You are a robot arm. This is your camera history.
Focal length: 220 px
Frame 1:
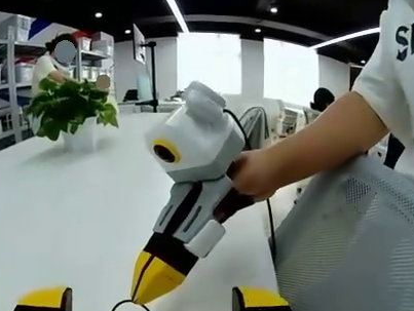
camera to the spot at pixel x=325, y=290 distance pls Its depth is about 0.6 feet.
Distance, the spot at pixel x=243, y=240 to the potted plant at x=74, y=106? Around 2.3 feet, point to point.
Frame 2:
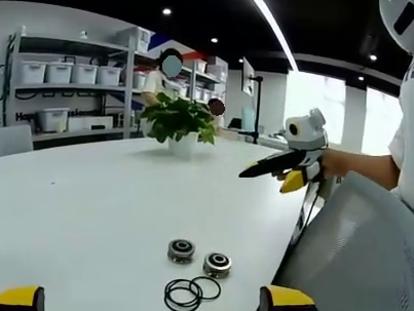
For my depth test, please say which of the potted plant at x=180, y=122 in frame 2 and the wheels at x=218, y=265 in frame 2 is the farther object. It's the potted plant.
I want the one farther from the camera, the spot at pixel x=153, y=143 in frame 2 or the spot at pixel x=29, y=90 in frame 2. The spot at pixel x=29, y=90 in frame 2 is further.
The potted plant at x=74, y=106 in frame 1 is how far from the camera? Roughly 2.1 feet.
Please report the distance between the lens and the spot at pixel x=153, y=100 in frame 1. The spot at pixel x=153, y=100 in frame 1 sits about 7.0 feet away.
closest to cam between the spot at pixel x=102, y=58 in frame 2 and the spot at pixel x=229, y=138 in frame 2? The spot at pixel x=229, y=138 in frame 2 is closer.
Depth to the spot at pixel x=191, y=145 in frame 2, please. Roughly 3.5 feet from the viewpoint.
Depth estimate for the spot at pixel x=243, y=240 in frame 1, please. 1.1 feet.
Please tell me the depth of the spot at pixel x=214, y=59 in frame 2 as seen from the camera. 15.8 feet, roughly.
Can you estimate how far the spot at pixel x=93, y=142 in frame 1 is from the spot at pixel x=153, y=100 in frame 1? Looks like 4.7 feet.
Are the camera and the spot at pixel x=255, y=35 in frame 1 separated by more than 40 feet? No
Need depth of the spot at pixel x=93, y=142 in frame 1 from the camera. Depth: 2.5 feet.
